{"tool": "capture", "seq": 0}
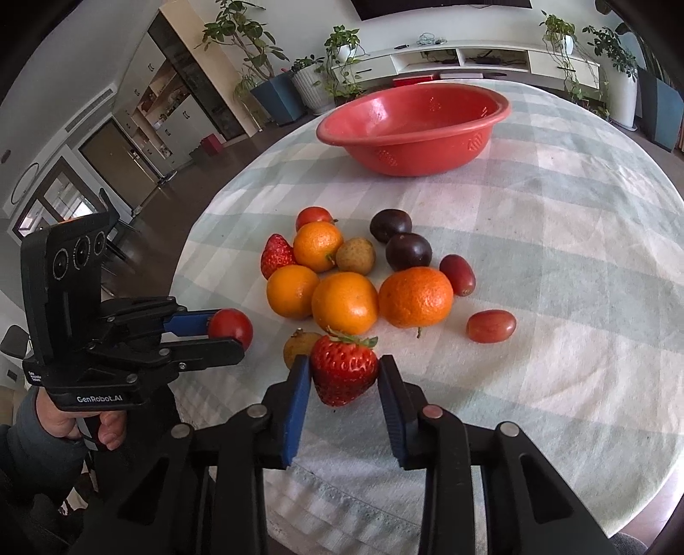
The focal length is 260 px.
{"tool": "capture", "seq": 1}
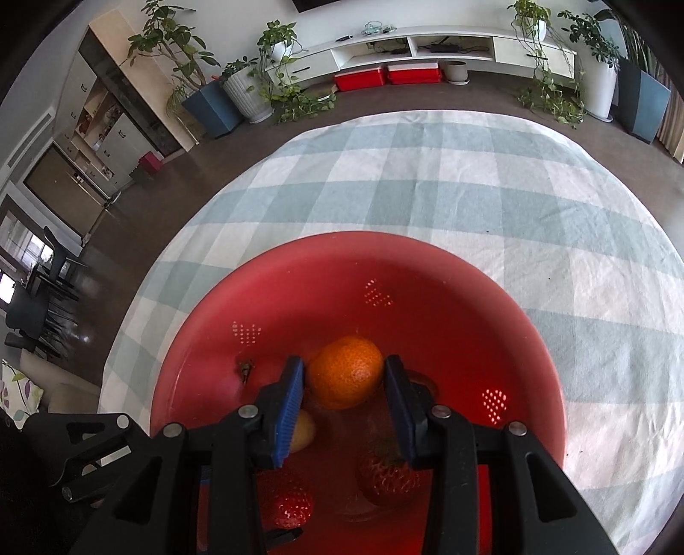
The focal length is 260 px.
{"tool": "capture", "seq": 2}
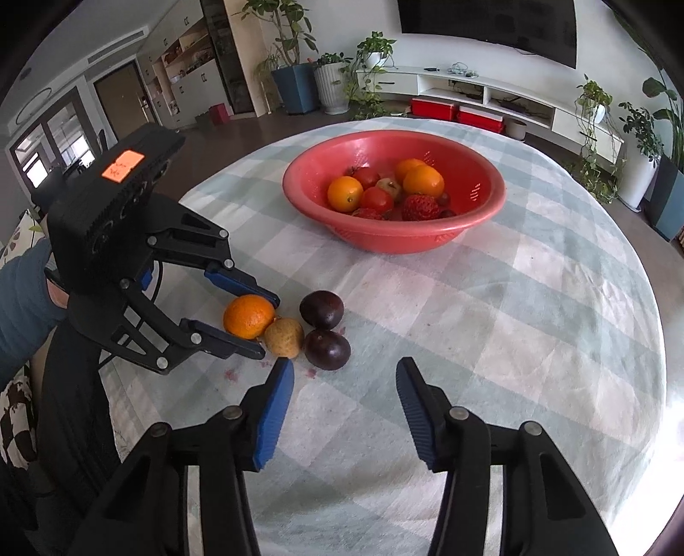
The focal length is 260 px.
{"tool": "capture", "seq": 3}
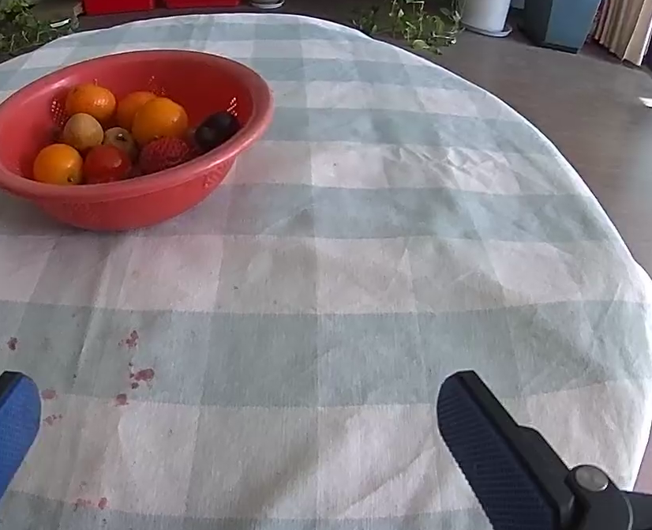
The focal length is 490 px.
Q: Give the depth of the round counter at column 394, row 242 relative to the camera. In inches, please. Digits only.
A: 11.4
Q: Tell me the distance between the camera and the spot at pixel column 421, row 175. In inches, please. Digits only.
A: 13.5
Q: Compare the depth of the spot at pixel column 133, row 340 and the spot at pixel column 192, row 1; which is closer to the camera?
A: spot at pixel column 133, row 340
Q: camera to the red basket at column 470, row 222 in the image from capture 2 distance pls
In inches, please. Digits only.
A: 5.8
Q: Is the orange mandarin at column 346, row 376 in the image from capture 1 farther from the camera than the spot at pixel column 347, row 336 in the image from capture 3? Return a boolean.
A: false
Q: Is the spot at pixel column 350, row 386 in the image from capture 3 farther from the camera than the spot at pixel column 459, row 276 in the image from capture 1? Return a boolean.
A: true
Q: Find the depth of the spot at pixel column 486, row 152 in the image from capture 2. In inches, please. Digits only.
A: 12.7
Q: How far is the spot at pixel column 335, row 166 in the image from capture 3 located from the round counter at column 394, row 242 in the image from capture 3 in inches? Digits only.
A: 3.2
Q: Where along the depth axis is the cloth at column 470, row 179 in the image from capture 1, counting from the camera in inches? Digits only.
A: 7.3
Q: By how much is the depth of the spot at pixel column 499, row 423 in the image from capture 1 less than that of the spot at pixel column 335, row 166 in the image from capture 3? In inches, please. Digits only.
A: 10.0
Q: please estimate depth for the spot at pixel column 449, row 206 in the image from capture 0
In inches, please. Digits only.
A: 7.4
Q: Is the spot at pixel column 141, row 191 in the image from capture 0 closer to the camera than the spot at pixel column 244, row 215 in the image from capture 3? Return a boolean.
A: false
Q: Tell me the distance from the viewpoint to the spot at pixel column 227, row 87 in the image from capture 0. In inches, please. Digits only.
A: 75.2
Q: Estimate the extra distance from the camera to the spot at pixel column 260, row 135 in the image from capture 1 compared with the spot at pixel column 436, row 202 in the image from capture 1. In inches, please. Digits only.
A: 52.7
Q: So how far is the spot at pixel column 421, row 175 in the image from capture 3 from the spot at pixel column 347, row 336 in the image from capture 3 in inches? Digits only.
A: 6.0
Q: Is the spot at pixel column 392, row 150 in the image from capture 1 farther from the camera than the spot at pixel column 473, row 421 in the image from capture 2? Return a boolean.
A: true
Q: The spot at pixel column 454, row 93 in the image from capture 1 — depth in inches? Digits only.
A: 44.9
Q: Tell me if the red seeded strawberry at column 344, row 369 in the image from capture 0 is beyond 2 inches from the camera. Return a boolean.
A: true
